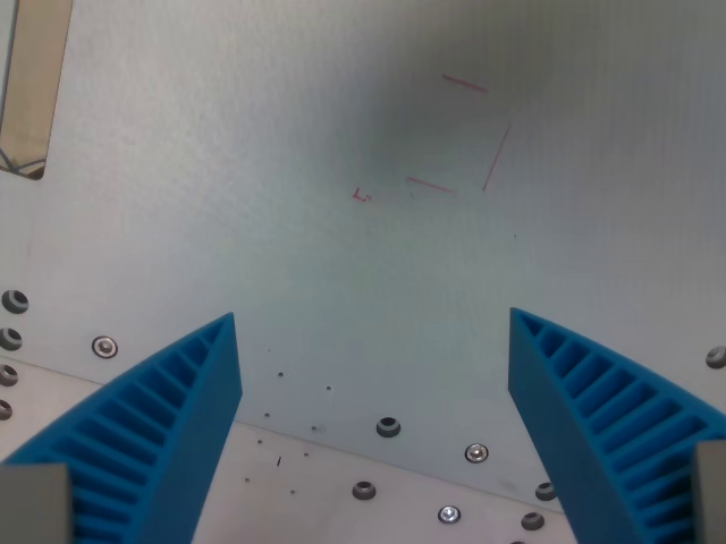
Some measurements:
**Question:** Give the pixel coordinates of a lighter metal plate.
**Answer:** (329, 477)

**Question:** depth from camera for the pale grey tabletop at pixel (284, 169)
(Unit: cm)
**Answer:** About 41.0 cm

